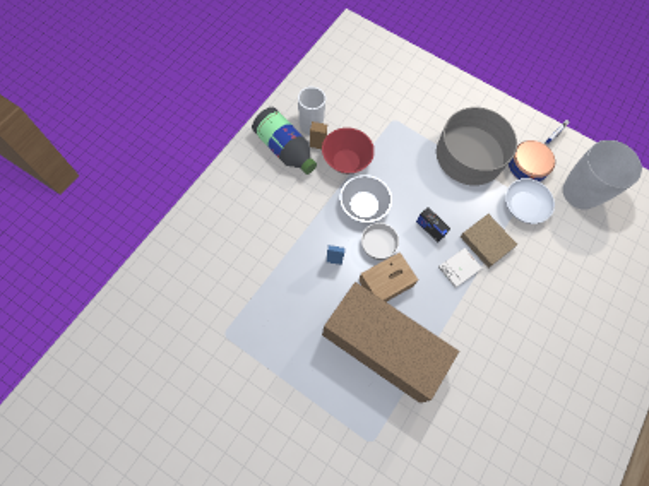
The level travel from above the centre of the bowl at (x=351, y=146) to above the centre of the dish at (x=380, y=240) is 18.7cm.
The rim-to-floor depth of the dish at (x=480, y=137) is 5.9cm.
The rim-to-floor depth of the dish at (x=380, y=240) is 1.7cm.
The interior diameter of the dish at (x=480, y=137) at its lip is 14.0cm.
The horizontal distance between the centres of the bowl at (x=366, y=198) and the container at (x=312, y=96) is 20.9cm.
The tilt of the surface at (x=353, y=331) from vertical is 89°.
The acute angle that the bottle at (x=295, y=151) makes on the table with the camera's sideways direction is 49°.
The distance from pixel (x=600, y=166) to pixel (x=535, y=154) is 12.8cm.
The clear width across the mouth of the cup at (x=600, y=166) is 9.7cm.
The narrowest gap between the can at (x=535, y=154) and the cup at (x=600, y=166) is 3.0cm.
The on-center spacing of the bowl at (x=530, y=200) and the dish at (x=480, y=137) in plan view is 15.1cm.
